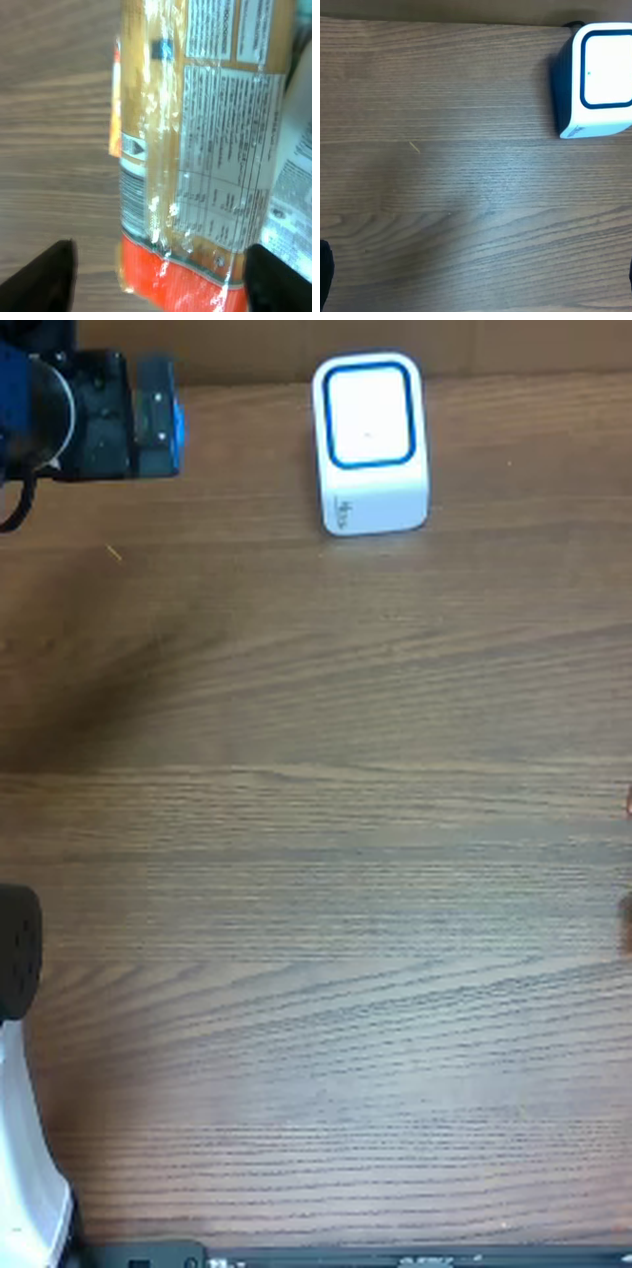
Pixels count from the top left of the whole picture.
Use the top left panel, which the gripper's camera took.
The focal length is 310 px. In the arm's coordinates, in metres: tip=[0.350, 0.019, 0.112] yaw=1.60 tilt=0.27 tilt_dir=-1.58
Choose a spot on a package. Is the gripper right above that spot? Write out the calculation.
Package: at (191, 118)
Where the gripper would land: (192, 174)
Error right in the image ≈ -0.002 m
Error up in the image ≈ 0.026 m
Image right, in the arm's axes = (cos(yaw), sin(yaw)) = (cos(1.60), sin(1.60)) = (-0.029, 1.000)
Image up, in the arm's axes = (-sin(yaw), cos(yaw)) = (-1.000, -0.029)
Move = error right * image right + error up * image up = -0.002 * (-0.029, 1.000) + 0.026 * (-1.000, -0.029) = (-0.026, -0.003) m
New position = tip + move = (0.350, 0.019) + (-0.026, -0.003) = (0.324, 0.016) m
Length of the move = sqrt((-0.026)^2 + (-0.003)^2) = 0.026 m
Lined up (within 0.02 m)? 0.026 >= 0.02, so no
